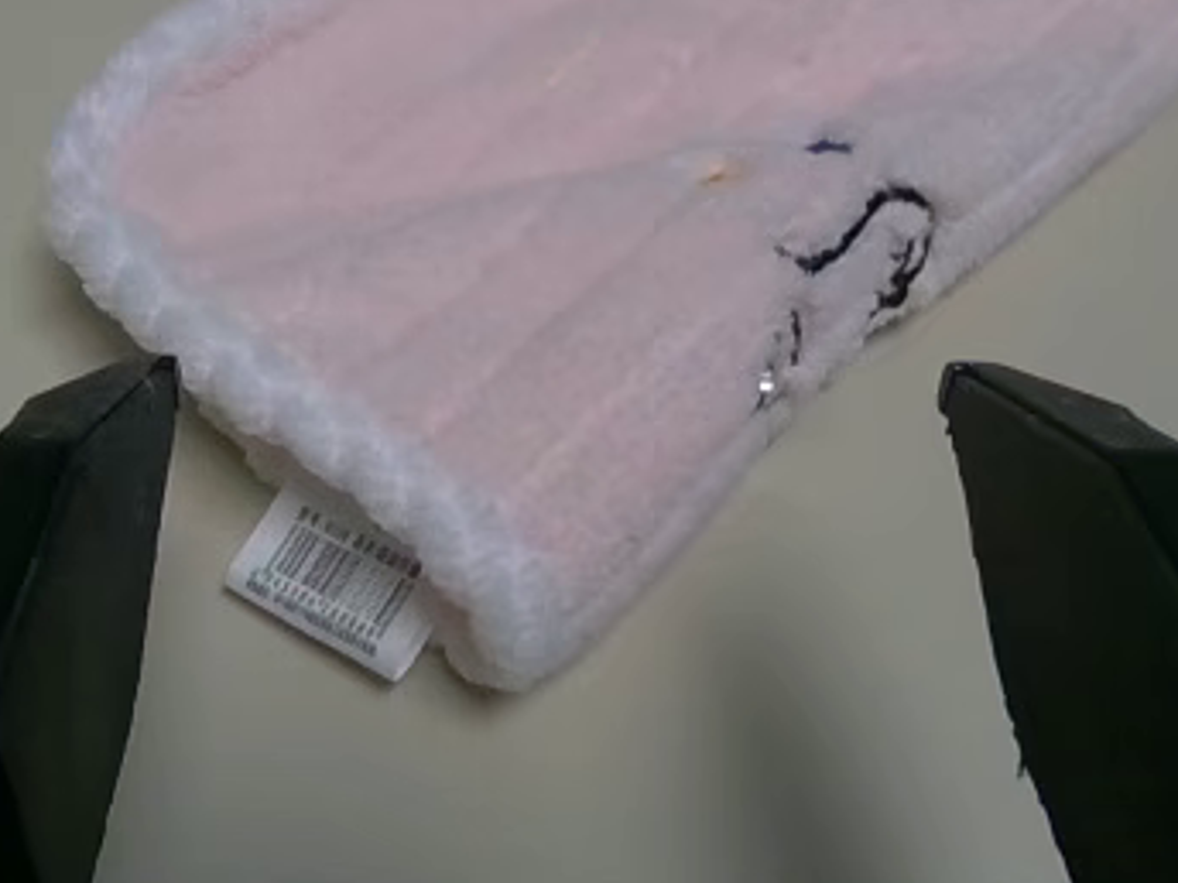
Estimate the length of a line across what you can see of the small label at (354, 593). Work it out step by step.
Real size ~ 2.4 cm
Edges: (252, 532), (425, 636)
Size in the image = sqrt((425 - 252)**2 + (636 - 532)**2) = 202 px
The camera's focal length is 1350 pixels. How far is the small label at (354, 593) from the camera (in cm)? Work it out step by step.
Depth = focal length * real size / size in the image = 1350 * 2.4 / 202 = 16.0 cm
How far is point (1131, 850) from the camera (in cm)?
8.4
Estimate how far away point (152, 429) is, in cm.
11.4
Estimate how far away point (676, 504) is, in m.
0.161
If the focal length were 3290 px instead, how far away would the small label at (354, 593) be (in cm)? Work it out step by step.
Depth = focal length * real size / size in the image = 3290 * 2.4 / 202 = 39.1 cm
